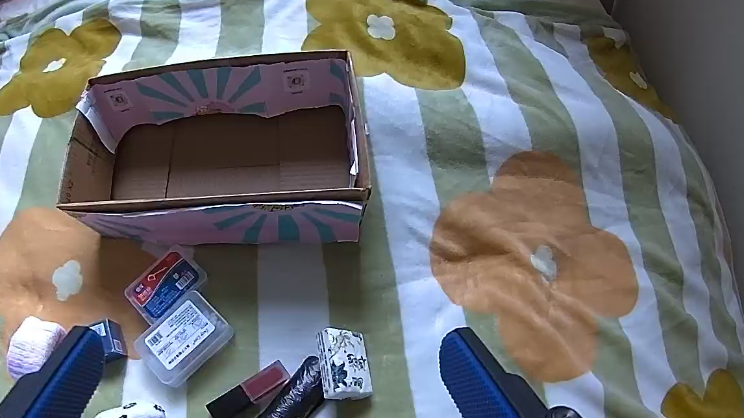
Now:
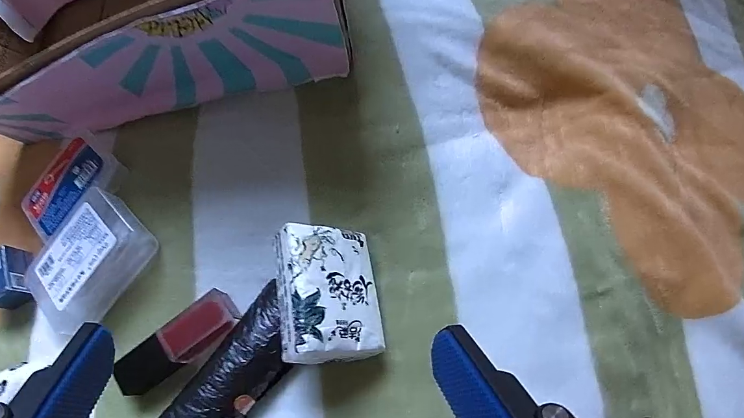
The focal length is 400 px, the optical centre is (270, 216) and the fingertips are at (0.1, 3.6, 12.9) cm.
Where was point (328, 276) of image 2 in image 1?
[347, 355]
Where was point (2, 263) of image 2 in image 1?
[106, 332]
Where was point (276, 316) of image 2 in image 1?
[316, 375]
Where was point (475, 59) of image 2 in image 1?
[432, 231]
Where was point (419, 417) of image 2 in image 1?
out of view
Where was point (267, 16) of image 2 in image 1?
[326, 210]
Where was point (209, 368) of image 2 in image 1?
[276, 403]
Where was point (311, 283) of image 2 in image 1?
[340, 358]
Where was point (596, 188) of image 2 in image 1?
[492, 312]
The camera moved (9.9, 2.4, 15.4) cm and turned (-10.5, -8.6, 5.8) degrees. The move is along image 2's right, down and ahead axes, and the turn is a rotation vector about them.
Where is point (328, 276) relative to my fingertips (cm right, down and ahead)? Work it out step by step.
In image 1: (347, 355)
Lens distortion: too large to triangulate
Depth: about 17.4 cm
Right of the camera = (x - centre x) * depth / focal length = (328 - 270) * 17.4 / 400 = 2.5 cm
Down from the camera = (y - centre y) * depth / focal length = (276 - 216) * 17.4 / 400 = 2.6 cm
Offset = (right, down, depth) - fingertips = (2.5, 2.6, 17.4) - (0.1, 3.6, 12.9) = (2.4, -1.0, 4.5) cm
Between the fingers? no
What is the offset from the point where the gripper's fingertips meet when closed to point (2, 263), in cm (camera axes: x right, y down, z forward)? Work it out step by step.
In image 1: (106, 332)
Lens distortion: too large to triangulate
Depth: about 24.0 cm
Right of the camera: about -19.4 cm
Down from the camera: about 3.4 cm
Offset = (right, down, depth) - fingertips = (-19.4, 3.4, 24.0) - (0.1, 3.6, 12.9) = (-19.5, -0.2, 11.1) cm
Between the fingers? no
